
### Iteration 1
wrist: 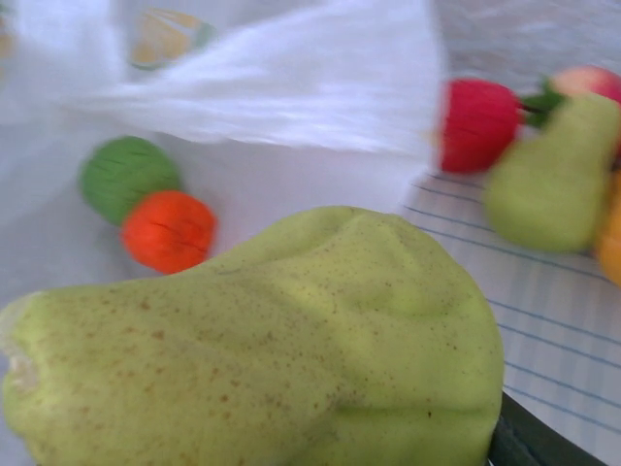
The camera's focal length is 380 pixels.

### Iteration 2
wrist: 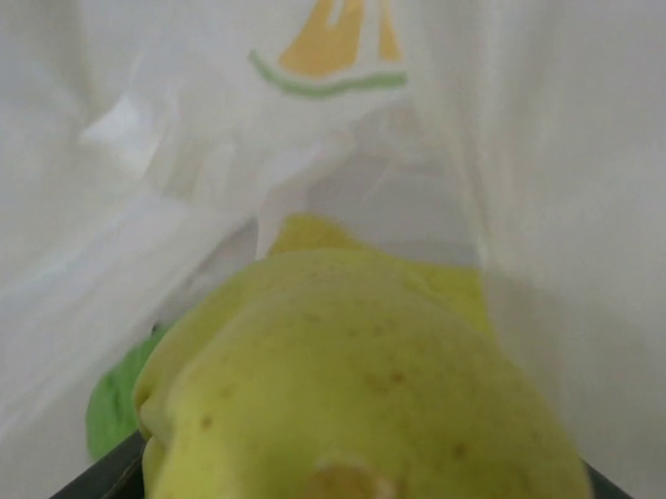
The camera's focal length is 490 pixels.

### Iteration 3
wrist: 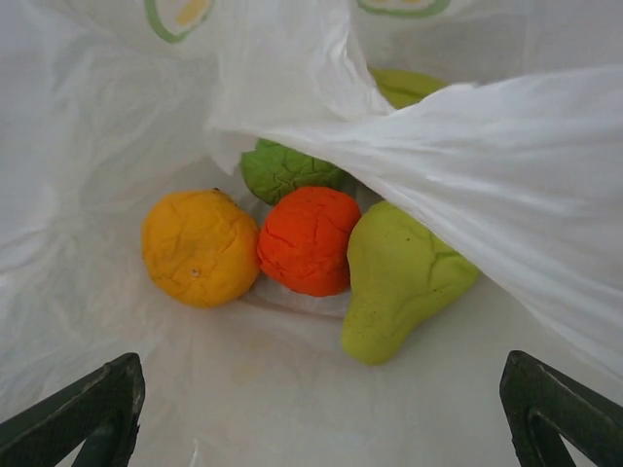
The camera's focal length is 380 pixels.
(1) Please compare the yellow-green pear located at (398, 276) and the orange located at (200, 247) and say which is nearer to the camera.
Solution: The yellow-green pear
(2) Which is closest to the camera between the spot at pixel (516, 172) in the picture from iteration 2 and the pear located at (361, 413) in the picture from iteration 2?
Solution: The pear located at (361, 413) in the picture from iteration 2
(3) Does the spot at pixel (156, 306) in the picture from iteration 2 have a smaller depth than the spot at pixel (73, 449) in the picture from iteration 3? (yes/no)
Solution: No
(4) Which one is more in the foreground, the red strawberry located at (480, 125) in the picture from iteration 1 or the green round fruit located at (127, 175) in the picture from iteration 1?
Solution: The red strawberry
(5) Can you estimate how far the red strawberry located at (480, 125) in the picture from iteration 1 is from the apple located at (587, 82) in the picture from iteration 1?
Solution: 0.067m
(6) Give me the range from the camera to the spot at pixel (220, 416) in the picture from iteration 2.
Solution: 0.069m
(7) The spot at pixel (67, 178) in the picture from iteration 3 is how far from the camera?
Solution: 0.346m
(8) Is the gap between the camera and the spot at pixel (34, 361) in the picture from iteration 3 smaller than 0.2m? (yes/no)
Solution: No
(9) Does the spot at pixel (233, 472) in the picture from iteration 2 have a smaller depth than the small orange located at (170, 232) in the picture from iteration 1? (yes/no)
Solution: Yes
